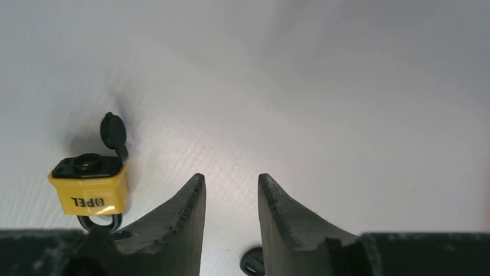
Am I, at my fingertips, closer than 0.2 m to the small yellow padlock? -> yes
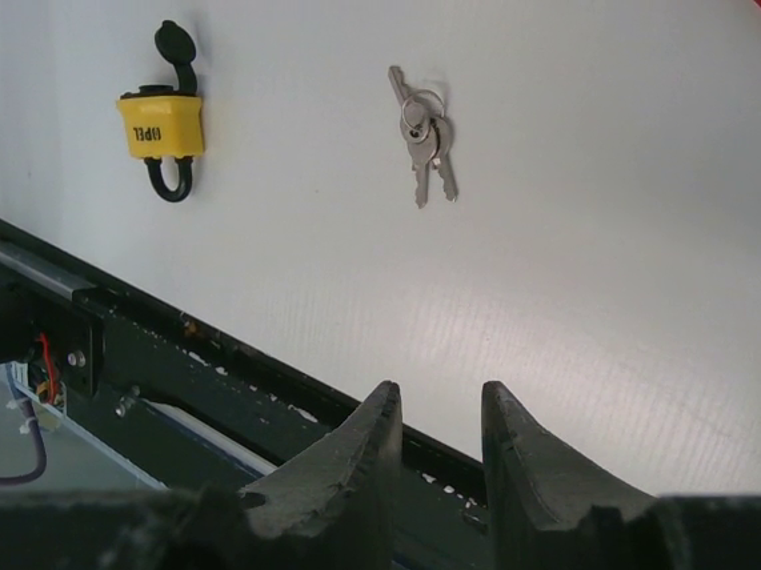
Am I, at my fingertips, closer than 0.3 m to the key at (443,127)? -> yes
